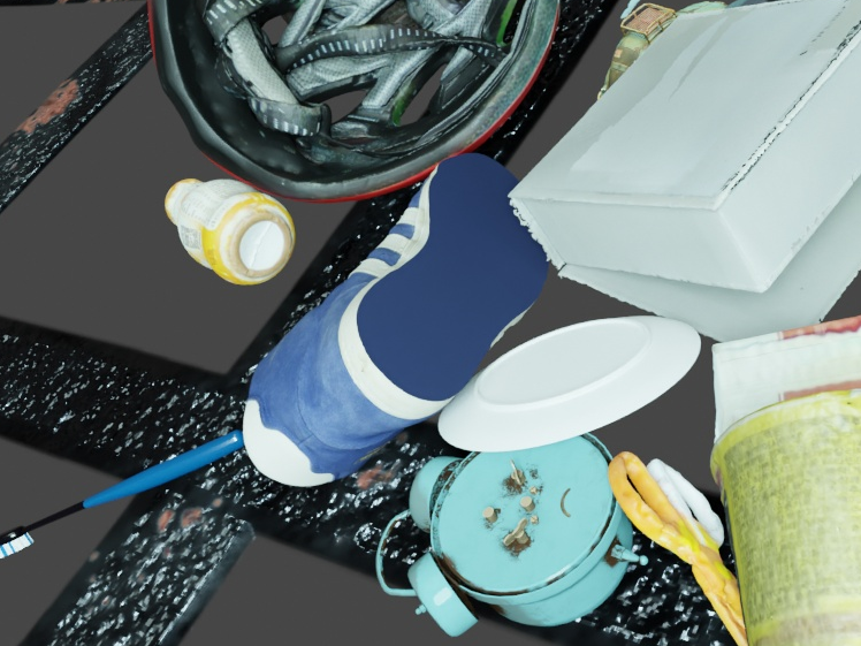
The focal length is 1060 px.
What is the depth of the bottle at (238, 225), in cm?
72.1
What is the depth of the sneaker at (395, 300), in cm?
58.2
